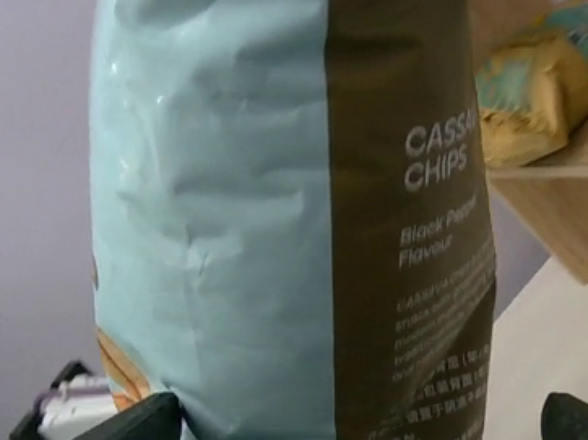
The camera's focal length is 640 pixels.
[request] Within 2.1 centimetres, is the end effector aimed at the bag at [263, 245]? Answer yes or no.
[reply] No
